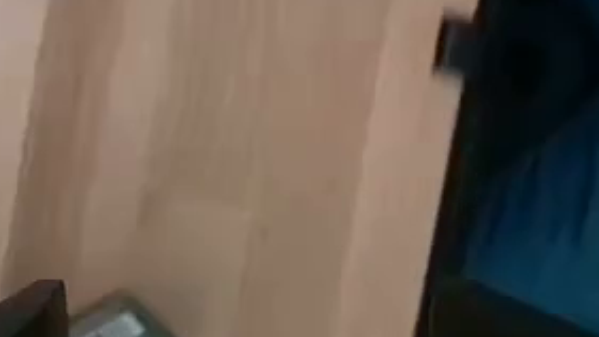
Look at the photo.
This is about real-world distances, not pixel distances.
[request] Report the point-to-point distance between the point at (308, 94) and the point at (195, 9).
[reply] Around 5.8 cm
[request] What's the spatial distance between the point at (235, 167) and the point at (143, 316)?
[reply] Around 7.5 cm
[request] Looking from the camera, how much further away is the point at (195, 9) than the point at (143, 316)?
[reply] Around 3.6 cm
[request] Need depth of the point at (250, 137) from the camera.
[reply] Around 27.5 cm
[request] Camera-to-point at (60, 186) range?
[reply] Around 24.1 cm
[request] How far into the scene is the point at (229, 109), counting from the camera?
[reply] Around 27.0 cm
[request] How far from the camera would you say the point at (308, 94) is?
[reply] Around 28.6 cm
[request] Determine the distance from the point at (250, 137) to the point at (60, 186).
[reply] Around 7.7 cm
